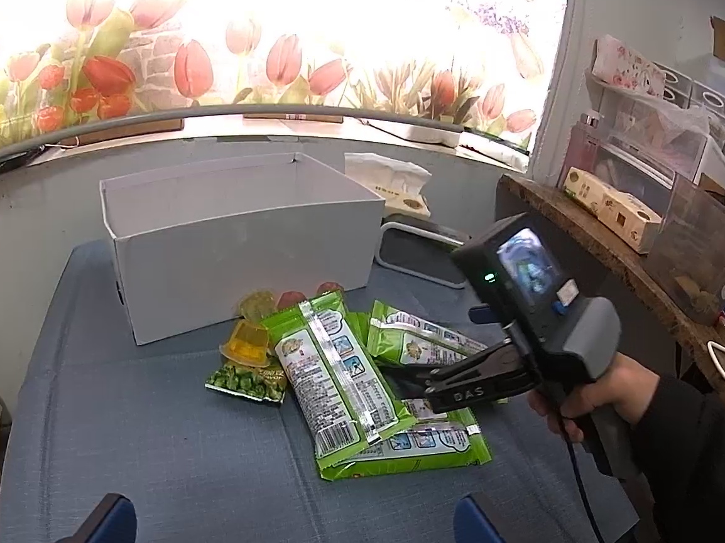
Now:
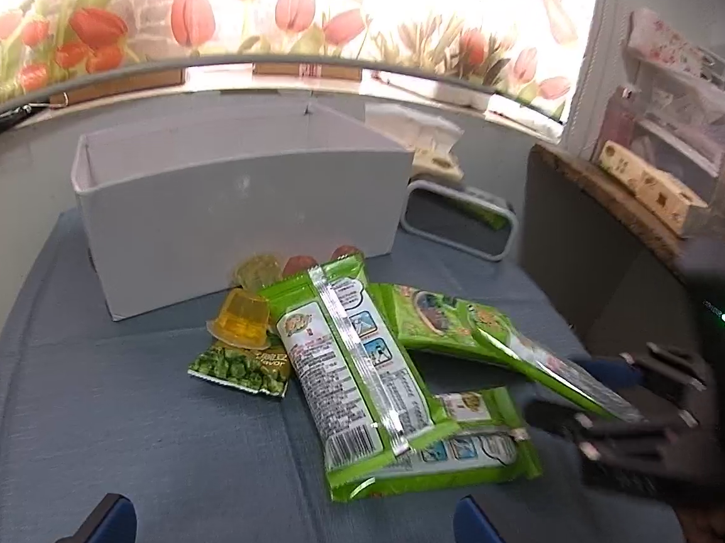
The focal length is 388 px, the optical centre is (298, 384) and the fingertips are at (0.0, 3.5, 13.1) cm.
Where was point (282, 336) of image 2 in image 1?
[279, 356]
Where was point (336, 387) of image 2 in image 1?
[323, 393]
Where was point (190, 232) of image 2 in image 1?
[203, 273]
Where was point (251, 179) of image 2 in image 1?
[249, 229]
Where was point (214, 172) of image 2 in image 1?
[217, 225]
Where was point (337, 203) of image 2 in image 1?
[321, 247]
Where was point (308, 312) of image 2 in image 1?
[300, 337]
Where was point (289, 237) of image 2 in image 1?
[282, 276]
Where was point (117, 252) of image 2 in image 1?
[144, 288]
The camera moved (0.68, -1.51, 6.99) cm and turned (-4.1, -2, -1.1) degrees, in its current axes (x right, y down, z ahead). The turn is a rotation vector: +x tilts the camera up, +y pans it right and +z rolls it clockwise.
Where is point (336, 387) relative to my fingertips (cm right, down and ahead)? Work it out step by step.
In image 1: (323, 393)
Lens distortion: small
Corrected for the turn = (323, 393) rotated by (4.1, 2, 1.1) degrees = (337, 366)
Disparity in y = 366 - 387 = -21 px
Pixels from centre = 366 - 384 = -18 px
Depth = (focal length * move down - pixels from centre * move ahead) / disparity = (388 * (-1.51) - (-18) * 6.99) / (-21) = (-585.88 - (-125.82)) / (-21) = -460.06 / (-21) = 21.9 cm
Right of the camera = (x - centre x) * depth / focal length = (336 - 298) * 21.9 / 388 = 2.1 cm
Down from the camera = (y - centre y) * depth / focal length = (387 - 384) * 21.9 / 388 = 0.2 cm
Offset = (right, down, depth) - fingertips = (2.1, 0.2, 21.9) - (0.0, 3.5, 13.1) = (2.1, -3.3, 8.8) cm
Would closing now pinch that exact spot? no
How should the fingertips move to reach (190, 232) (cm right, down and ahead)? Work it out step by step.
In image 1: (203, 273)
Lens distortion: too large to triangulate
Estimated depth ~ 26.8 cm
Right of the camera ~ -8.1 cm
Down from the camera ~ -11.4 cm
Offset = (right, down, depth) - fingertips = (-8.1, -11.4, 26.8) - (0.0, 3.5, 13.1) = (-8.1, -14.9, 13.7) cm
Would closing now pinch that exact spot? no
